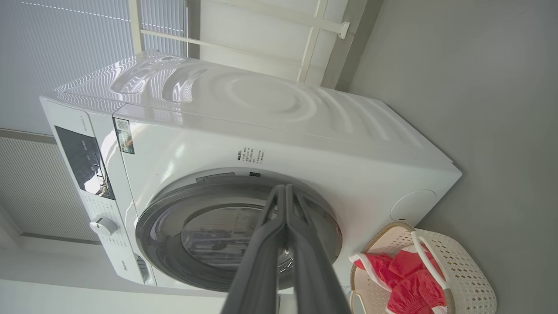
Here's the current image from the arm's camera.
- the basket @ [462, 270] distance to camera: 37.9 cm.
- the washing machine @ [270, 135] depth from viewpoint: 41.3 cm.
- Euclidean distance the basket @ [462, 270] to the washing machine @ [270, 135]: 44.0 cm.
